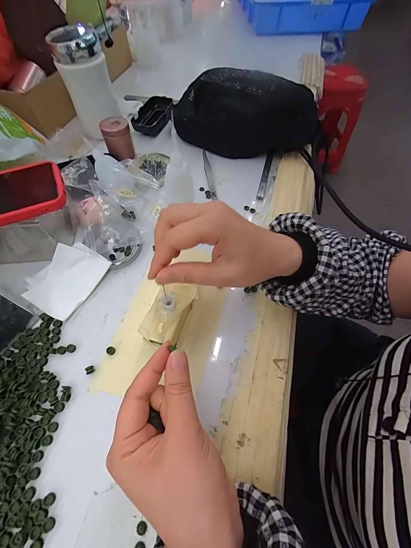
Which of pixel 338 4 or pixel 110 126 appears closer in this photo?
pixel 110 126

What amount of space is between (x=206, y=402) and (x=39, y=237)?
266 millimetres

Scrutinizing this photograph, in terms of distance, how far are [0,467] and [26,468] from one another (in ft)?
0.072

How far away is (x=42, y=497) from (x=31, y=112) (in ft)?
1.788

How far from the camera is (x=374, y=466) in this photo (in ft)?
0.652

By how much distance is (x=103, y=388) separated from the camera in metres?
0.242

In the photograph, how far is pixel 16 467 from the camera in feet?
0.670

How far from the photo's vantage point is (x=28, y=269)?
0.308 metres

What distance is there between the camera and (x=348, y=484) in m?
0.260

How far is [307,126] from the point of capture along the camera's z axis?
45.0 centimetres

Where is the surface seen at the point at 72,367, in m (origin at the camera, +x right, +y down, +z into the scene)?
(-0.141, 0.099, 0.250)

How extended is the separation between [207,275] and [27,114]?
471 mm

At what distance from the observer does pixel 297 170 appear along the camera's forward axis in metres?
0.409

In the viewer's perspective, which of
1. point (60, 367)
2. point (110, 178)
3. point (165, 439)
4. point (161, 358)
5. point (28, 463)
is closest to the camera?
point (165, 439)

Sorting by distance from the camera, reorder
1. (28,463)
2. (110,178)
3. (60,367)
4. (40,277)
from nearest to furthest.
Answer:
1. (28,463)
2. (60,367)
3. (40,277)
4. (110,178)

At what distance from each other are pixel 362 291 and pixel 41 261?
0.416 meters

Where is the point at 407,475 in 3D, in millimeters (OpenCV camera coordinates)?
(148, 148, 172)

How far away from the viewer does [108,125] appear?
371 mm

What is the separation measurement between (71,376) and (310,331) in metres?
0.373

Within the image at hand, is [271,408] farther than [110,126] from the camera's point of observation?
No

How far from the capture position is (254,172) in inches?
16.19

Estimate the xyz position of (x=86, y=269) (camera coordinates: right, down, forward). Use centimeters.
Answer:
(-15.0, -0.6, 29.6)

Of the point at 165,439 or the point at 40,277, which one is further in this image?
the point at 40,277
